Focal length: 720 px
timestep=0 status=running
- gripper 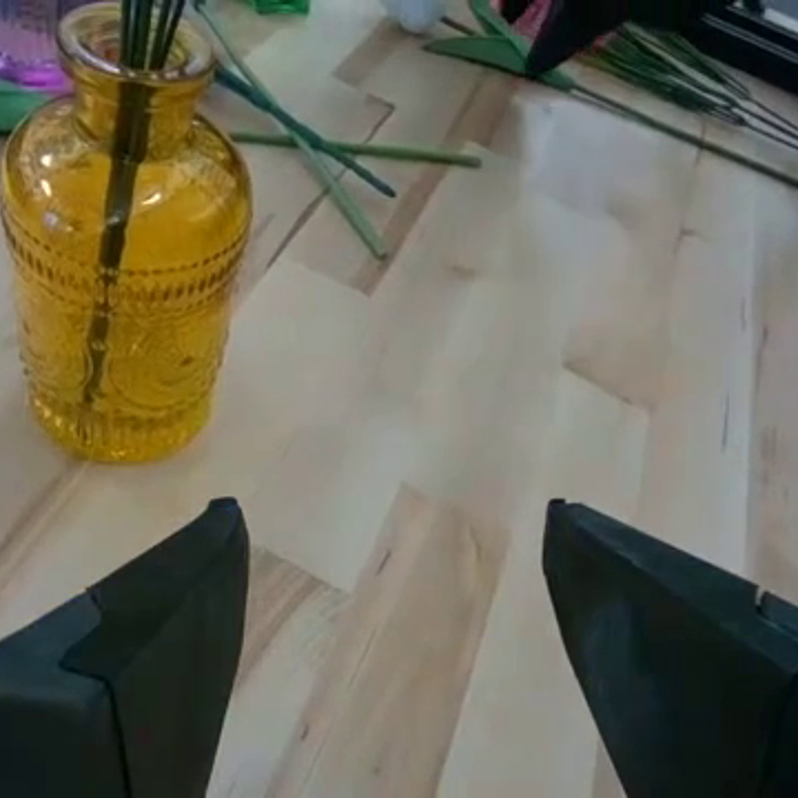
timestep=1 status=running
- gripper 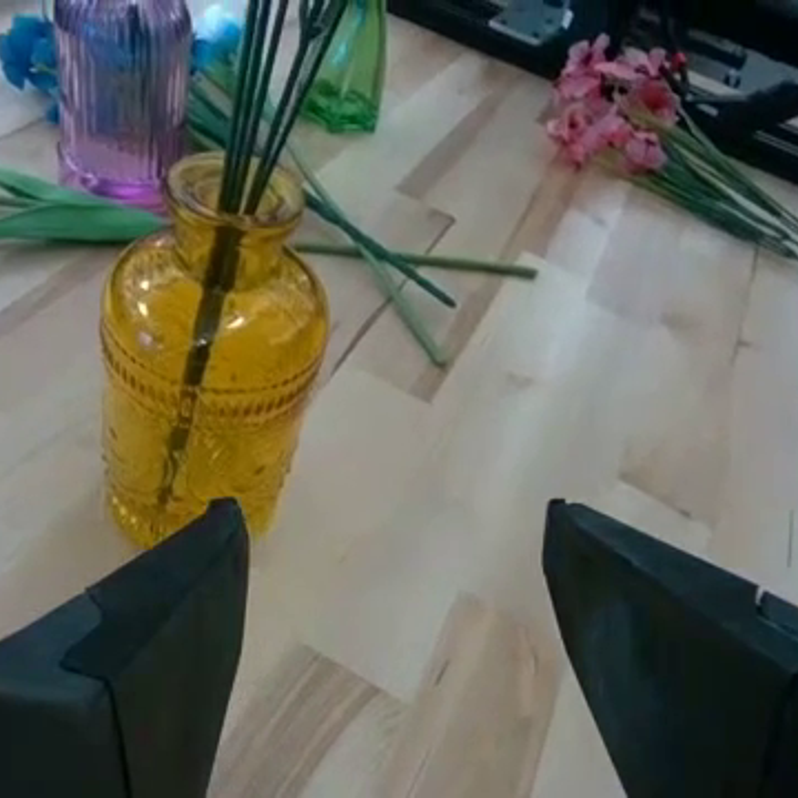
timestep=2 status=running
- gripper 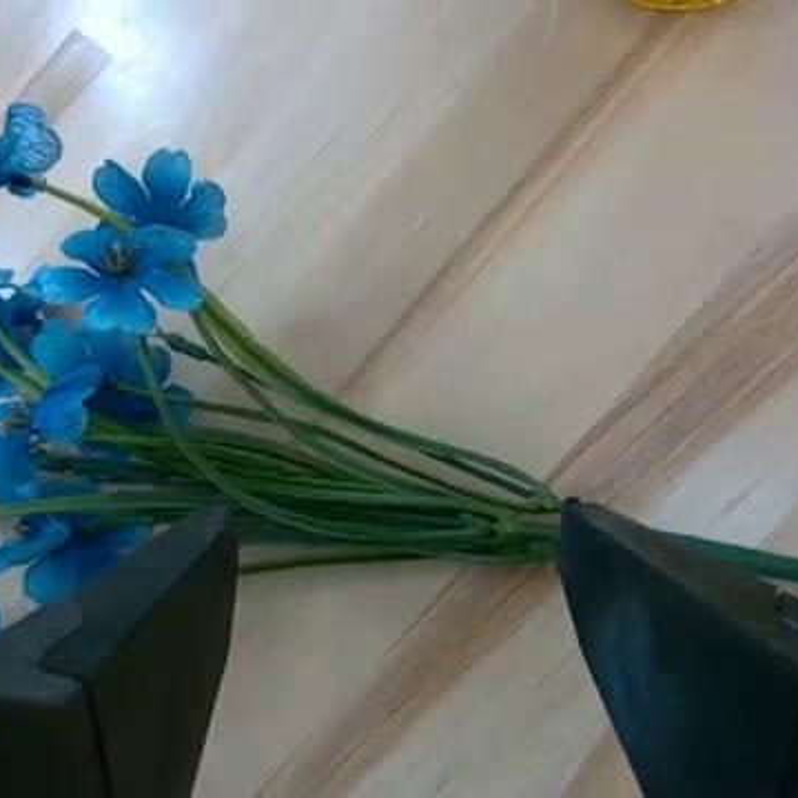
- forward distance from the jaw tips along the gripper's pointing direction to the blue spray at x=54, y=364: 3.1 inches.
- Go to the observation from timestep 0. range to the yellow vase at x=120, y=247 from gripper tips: 4.2 inches.
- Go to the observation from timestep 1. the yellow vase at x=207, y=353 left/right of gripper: Left.
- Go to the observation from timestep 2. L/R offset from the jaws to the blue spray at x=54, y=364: 3.2 inches to the left.
